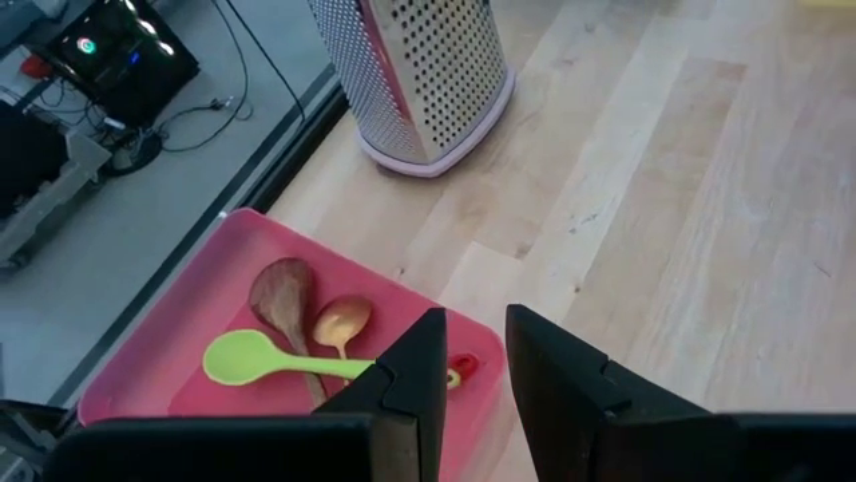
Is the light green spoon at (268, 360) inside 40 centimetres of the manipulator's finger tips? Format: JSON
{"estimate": true}

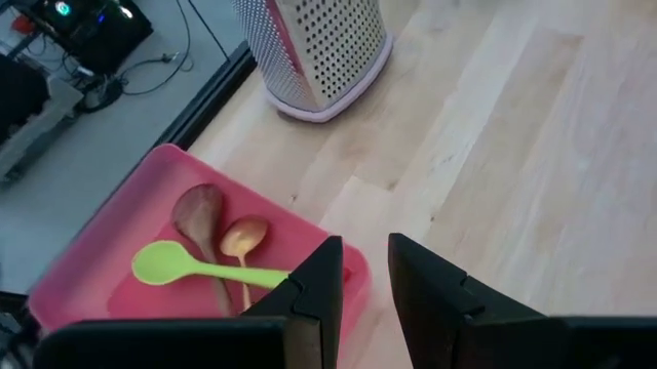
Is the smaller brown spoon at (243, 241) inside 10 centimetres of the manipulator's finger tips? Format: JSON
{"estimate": false}

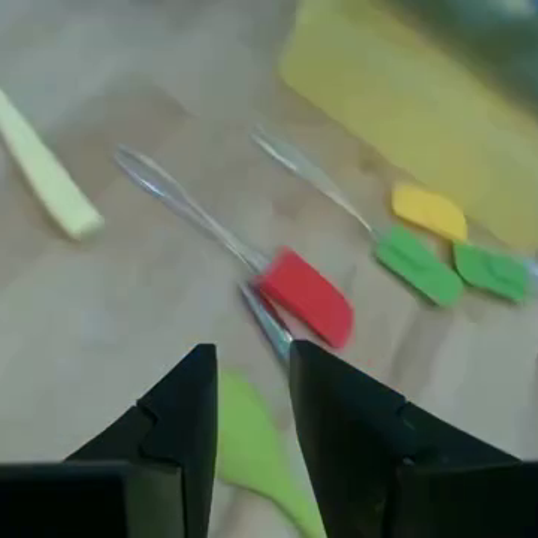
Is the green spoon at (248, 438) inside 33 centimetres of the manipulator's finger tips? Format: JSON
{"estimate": true}

